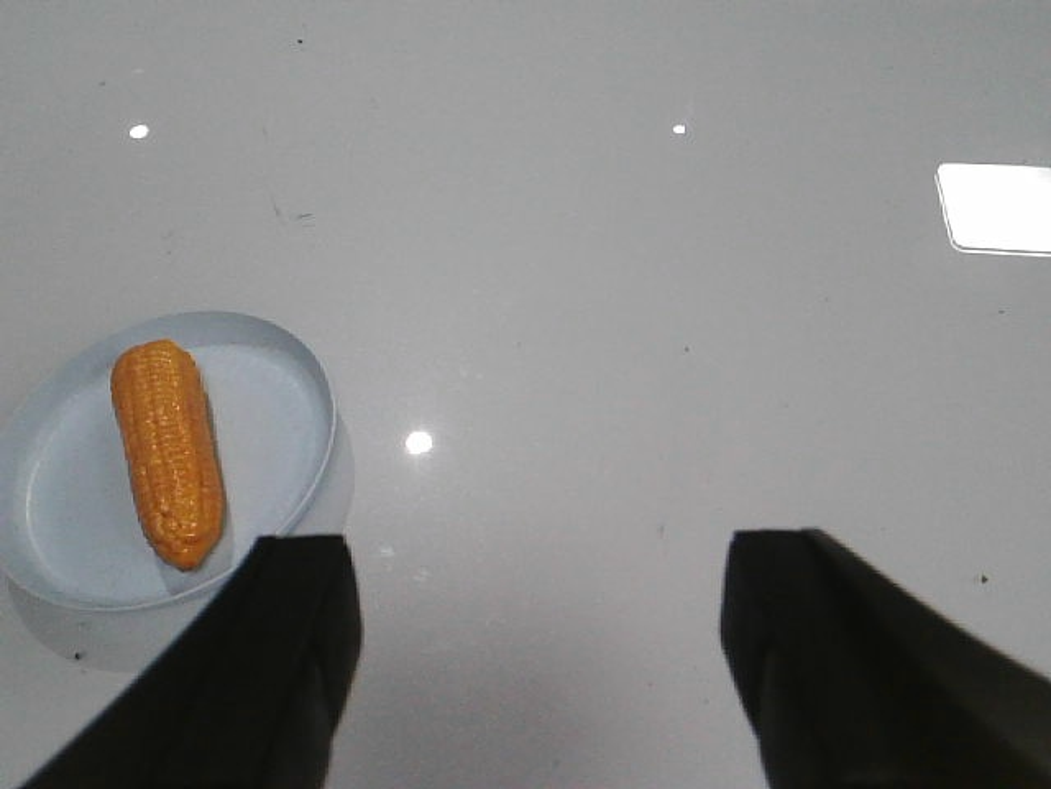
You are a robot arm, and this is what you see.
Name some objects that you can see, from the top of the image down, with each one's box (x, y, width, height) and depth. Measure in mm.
- light blue plate: [0, 312, 337, 298]; 425 mm
- orange toy corn: [110, 339, 115, 231]; 427 mm

